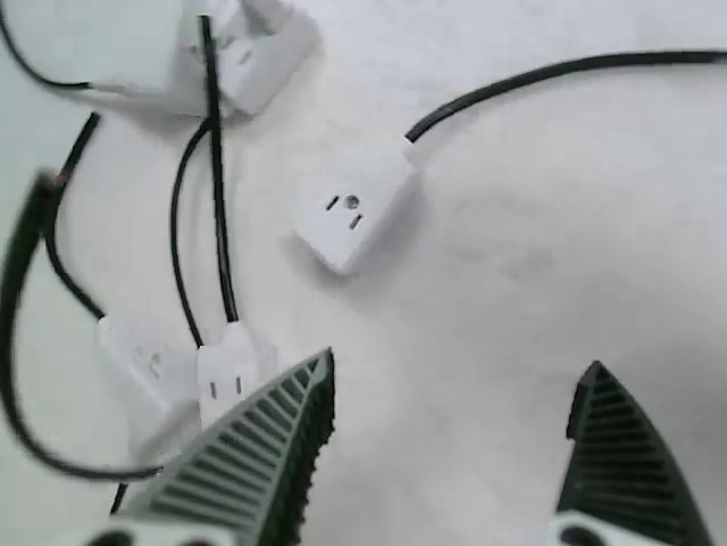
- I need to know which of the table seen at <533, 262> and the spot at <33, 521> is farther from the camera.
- the spot at <33, 521>
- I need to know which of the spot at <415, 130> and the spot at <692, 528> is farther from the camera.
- the spot at <415, 130>
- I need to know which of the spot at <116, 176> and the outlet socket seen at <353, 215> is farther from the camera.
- the spot at <116, 176>
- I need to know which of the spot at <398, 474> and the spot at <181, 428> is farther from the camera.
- the spot at <181, 428>
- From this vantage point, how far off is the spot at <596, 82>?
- 18.9 cm
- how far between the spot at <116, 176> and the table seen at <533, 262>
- 20.7 cm
